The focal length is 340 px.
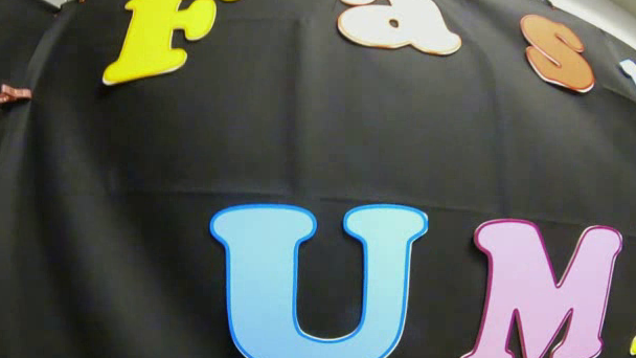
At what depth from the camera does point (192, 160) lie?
0.53 metres

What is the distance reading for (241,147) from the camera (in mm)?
535

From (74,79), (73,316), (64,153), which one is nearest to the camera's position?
(73,316)

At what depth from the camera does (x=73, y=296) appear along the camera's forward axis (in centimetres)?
43.9

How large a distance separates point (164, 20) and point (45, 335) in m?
0.78

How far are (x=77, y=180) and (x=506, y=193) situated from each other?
749mm

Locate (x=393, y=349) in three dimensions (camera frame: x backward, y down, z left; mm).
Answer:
(-439, 282, -127)

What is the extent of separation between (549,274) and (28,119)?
3.515ft

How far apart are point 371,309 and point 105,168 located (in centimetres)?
53.3

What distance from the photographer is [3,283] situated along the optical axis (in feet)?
1.32

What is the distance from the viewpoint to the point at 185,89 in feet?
1.87

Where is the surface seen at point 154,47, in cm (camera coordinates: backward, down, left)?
(-59.1, -33.3, 31.1)

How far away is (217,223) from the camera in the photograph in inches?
19.45

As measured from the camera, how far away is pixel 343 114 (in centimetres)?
55.2

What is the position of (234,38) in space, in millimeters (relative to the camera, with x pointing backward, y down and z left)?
(-609, -331, 147)

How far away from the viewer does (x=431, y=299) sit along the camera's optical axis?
0.46 metres

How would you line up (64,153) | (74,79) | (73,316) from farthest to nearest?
1. (74,79)
2. (64,153)
3. (73,316)

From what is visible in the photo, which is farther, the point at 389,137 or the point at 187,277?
the point at 389,137

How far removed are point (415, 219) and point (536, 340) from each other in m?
0.33

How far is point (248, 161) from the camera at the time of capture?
527 millimetres

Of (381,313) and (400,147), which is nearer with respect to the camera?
(381,313)

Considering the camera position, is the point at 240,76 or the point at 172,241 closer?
the point at 172,241

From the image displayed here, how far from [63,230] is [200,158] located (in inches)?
11.65
